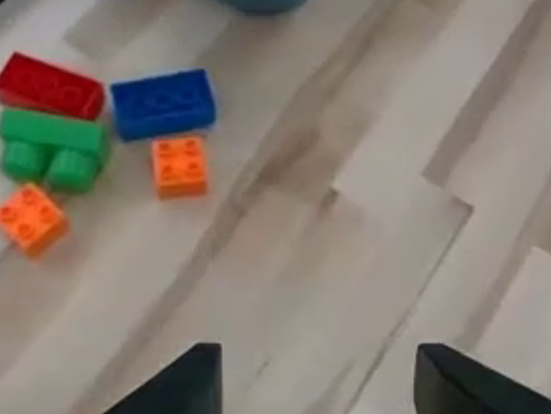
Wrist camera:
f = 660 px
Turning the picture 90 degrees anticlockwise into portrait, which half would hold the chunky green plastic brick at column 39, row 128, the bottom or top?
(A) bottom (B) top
A
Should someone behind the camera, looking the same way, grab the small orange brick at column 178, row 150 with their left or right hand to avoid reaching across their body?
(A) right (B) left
B
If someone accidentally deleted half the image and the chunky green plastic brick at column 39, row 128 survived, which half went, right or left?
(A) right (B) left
A
